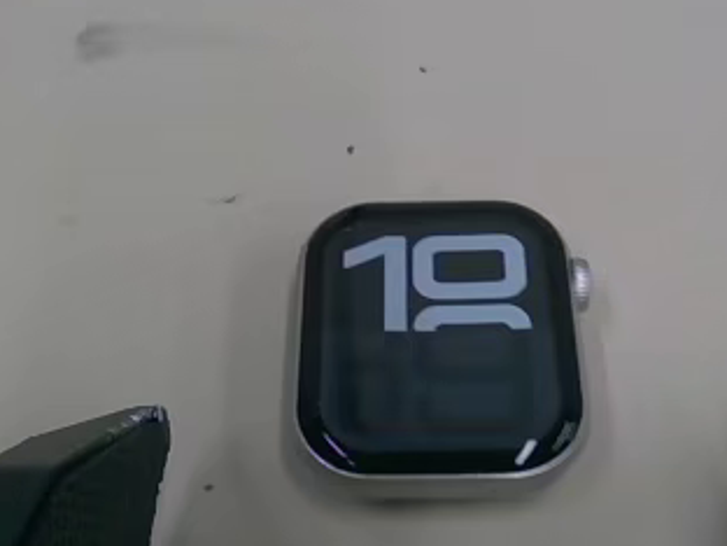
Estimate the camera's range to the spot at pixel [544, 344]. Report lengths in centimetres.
10.7 centimetres
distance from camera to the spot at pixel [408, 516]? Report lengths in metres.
0.105 metres
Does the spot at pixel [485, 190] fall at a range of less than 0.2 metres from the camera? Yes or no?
yes
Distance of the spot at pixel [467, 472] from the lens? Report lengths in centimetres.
10.0 centimetres
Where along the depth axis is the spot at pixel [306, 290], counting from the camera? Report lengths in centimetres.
11.5 centimetres
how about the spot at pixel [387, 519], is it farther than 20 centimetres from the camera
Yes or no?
no
